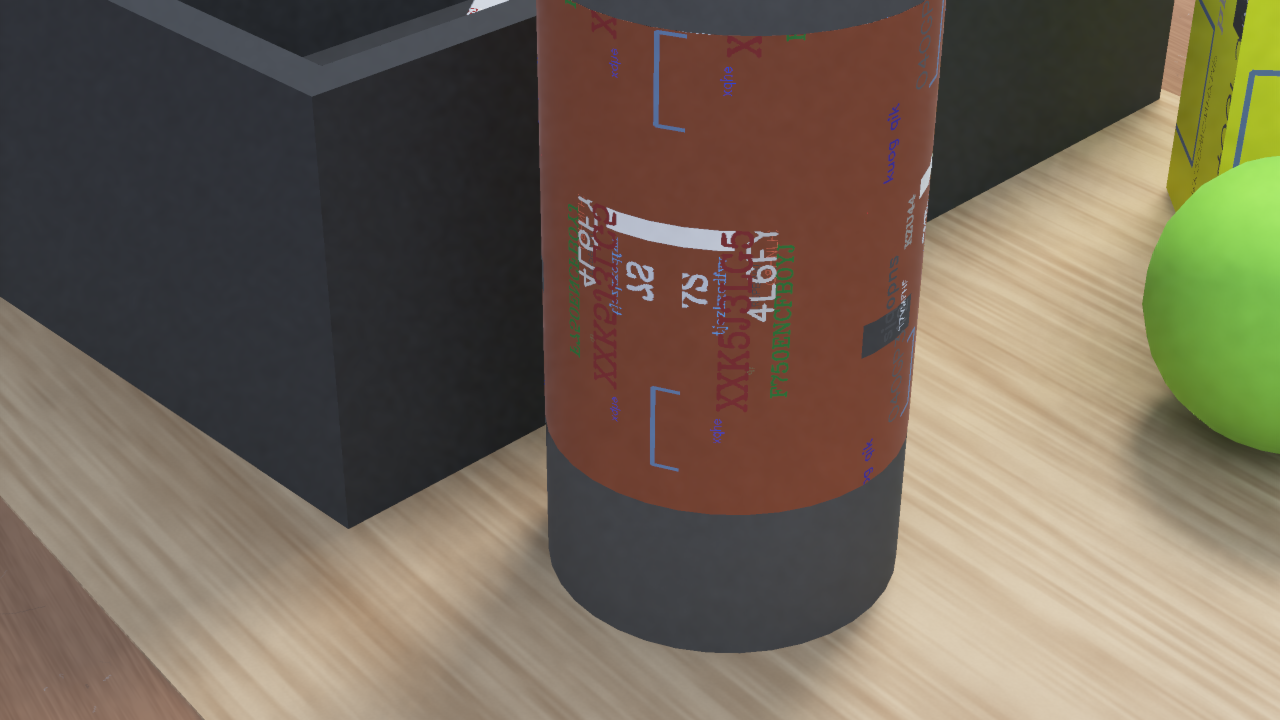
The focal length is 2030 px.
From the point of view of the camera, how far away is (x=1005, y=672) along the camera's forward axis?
18.61 inches

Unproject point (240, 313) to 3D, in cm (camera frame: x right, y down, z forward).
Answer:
(-10.2, -1.2, 51.7)

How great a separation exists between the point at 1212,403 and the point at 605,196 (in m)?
0.192

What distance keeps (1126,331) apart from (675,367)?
217 millimetres

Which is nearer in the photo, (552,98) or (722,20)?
(722,20)

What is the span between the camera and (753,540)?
0.461 m

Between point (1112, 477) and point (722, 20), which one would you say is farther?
point (1112, 477)

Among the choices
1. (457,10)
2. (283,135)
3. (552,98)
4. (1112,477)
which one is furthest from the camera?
(457,10)

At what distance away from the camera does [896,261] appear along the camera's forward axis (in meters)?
0.442

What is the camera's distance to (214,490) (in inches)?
21.01

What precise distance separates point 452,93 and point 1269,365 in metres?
0.215

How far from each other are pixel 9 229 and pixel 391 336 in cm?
15.8

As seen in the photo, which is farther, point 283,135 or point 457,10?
point 457,10

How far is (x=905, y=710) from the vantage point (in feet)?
1.513

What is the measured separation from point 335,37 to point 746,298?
0.395 meters

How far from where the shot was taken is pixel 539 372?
0.551m

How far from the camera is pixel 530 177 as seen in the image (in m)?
0.519

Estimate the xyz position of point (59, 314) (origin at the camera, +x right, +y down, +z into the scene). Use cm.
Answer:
(-17.0, -1.3, 59.5)

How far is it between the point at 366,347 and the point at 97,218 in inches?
4.10

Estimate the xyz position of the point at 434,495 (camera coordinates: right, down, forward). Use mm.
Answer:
(-54, 35, 532)

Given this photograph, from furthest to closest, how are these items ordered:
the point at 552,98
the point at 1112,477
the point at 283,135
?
the point at 1112,477 > the point at 283,135 > the point at 552,98

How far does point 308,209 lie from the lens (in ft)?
1.560

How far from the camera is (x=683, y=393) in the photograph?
442 mm
